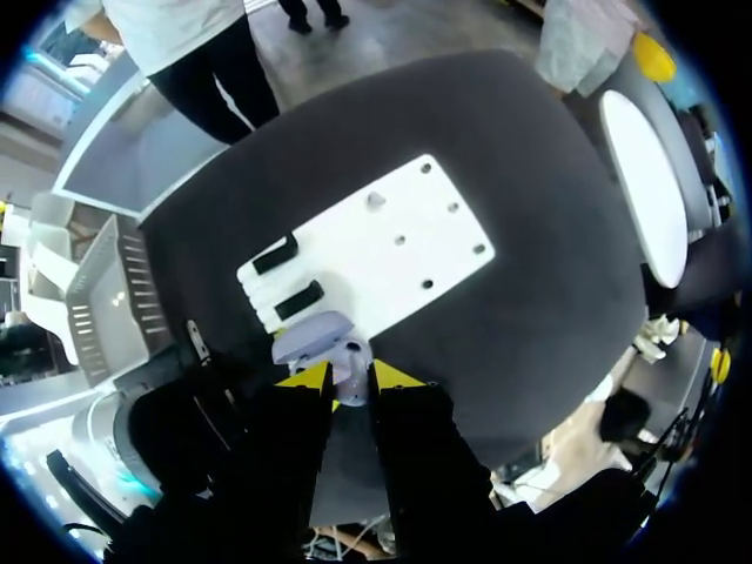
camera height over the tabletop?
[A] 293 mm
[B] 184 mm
A
